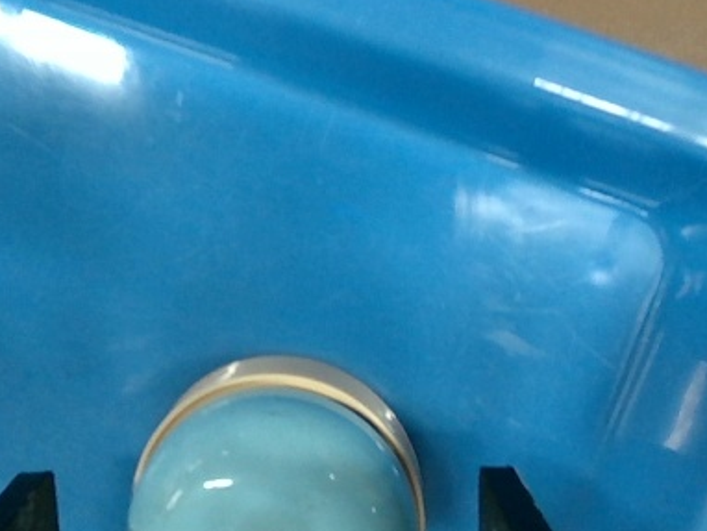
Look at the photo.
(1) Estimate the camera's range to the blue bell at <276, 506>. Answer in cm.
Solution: around 12.9 cm
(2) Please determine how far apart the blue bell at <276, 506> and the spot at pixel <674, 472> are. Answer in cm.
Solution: around 7.8 cm
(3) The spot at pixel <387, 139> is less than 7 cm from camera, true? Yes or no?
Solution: no
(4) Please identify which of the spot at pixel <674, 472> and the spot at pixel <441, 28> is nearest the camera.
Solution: the spot at pixel <441, 28>
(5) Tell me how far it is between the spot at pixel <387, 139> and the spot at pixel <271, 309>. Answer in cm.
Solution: around 4.6 cm
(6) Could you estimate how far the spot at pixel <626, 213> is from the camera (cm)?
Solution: around 15.5 cm
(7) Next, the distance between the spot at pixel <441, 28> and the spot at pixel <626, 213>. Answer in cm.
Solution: around 6.2 cm
